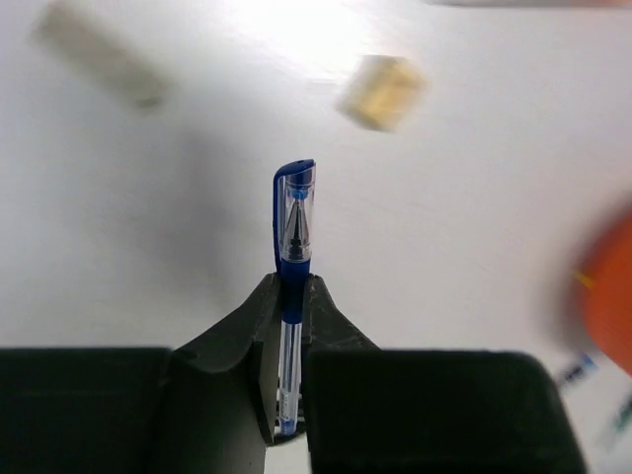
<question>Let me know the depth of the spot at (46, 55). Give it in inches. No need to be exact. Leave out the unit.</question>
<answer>7</answer>
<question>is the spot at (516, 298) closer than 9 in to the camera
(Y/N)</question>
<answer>N</answer>
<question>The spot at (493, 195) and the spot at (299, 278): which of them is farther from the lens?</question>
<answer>spot at (493, 195)</answer>
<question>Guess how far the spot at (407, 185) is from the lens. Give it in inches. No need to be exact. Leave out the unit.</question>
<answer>9</answer>
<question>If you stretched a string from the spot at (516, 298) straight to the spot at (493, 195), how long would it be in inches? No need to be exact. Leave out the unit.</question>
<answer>4</answer>
